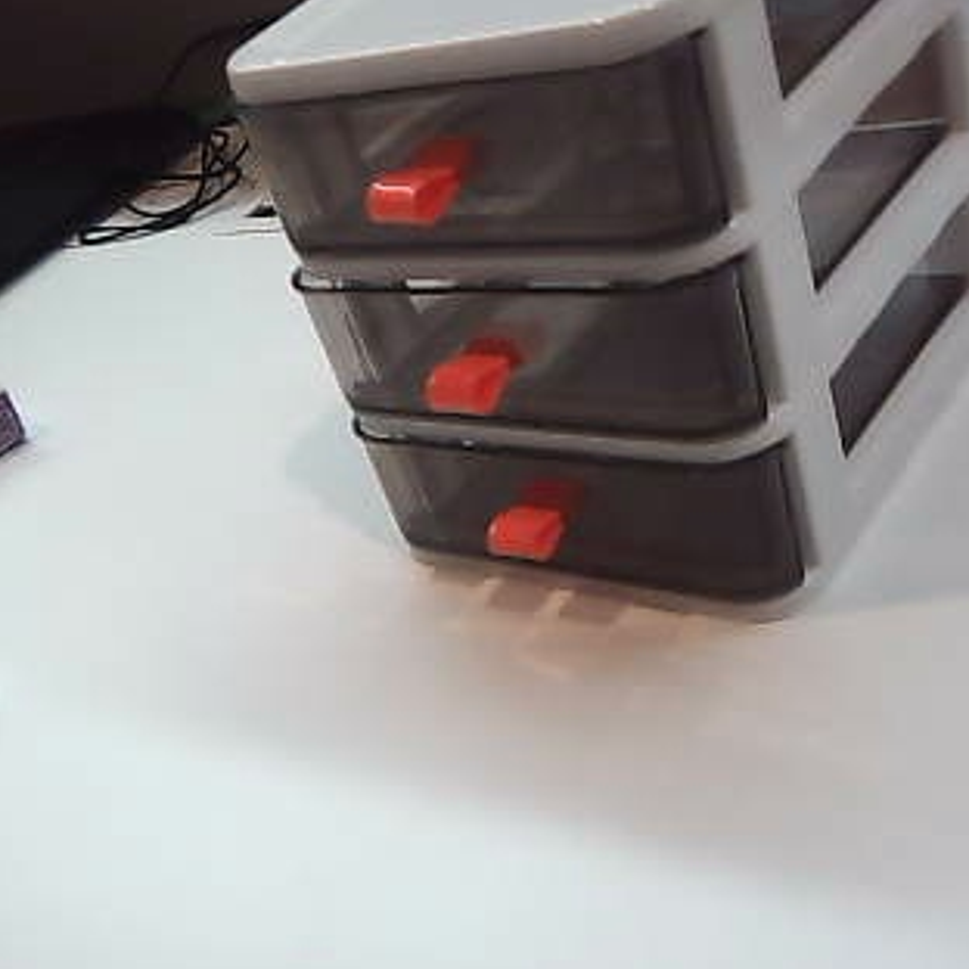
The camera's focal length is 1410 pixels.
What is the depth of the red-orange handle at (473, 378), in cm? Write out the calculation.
Real size ≈ 2.1 cm
Edges: (427, 378), (510, 378)
Size in pixels = 510 - 427 = 83 px
Depth = focal length * real size / size in pixels = 1410 * 2.1 / 83 = 35.7 cm
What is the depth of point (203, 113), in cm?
89.6
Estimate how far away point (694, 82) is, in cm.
29.0
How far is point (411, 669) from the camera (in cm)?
39.4
